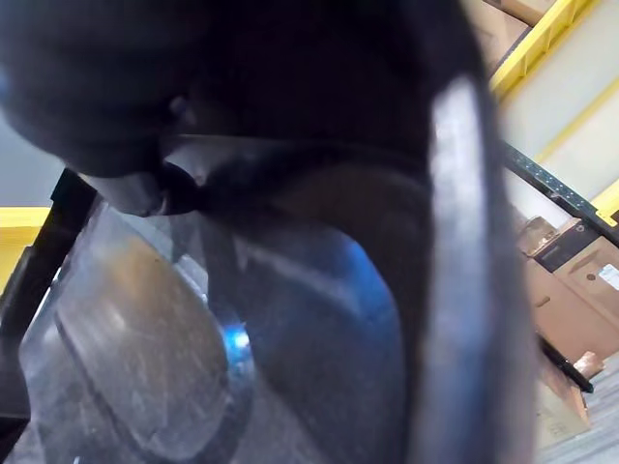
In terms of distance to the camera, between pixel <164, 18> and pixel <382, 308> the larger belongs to pixel <382, 308>.
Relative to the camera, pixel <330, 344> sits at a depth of 76 mm.
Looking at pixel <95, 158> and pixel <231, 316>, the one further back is pixel <231, 316>.
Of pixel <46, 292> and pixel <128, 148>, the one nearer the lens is pixel <128, 148>.
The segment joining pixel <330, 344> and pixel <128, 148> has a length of 68 mm.
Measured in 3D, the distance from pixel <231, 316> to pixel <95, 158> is 56 mm.
